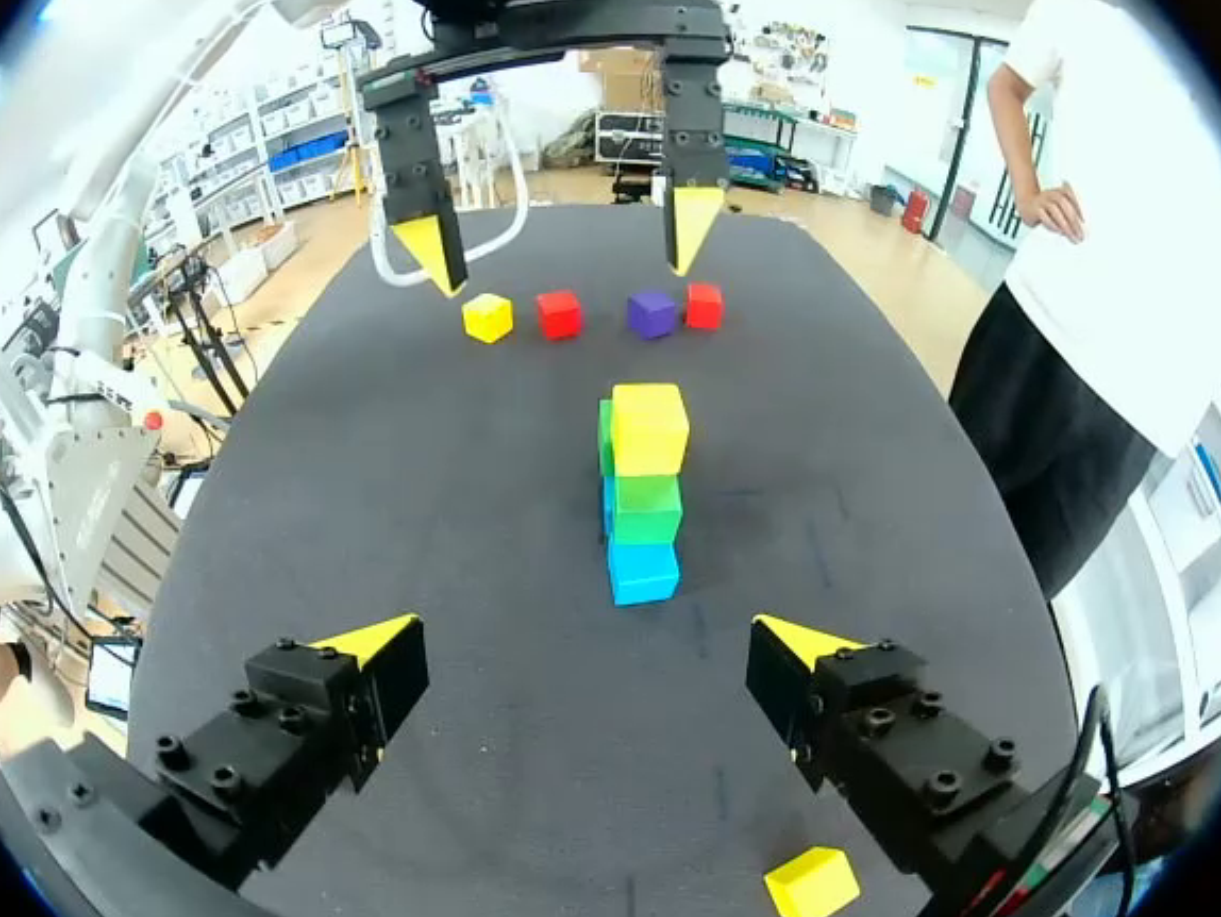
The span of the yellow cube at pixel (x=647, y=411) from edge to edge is 32 mm.
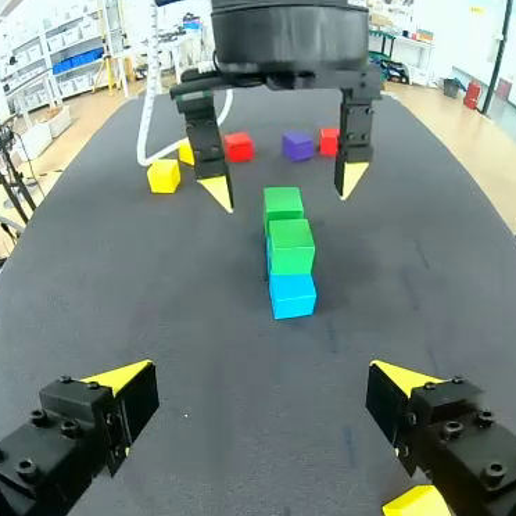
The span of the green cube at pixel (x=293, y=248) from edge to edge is 31 mm.
